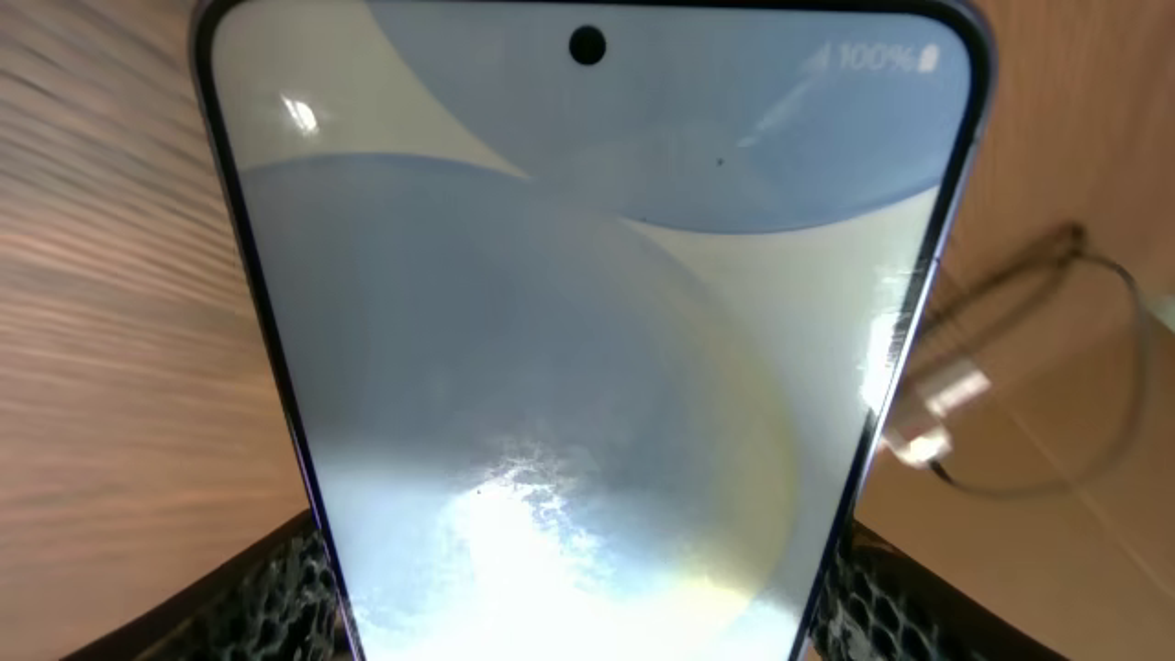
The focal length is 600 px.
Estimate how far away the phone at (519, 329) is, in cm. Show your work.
Physical size ≈ 7.3 cm
Opposite edges: (263, 329), (909, 329)
Size in the image = 909 − 263 = 646 px
Distance = focal length × physical size / size in the image = 600 × 7.3 / 646 = 6.8 cm
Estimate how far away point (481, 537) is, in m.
0.081
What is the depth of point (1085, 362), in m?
0.833
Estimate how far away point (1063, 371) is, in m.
0.842
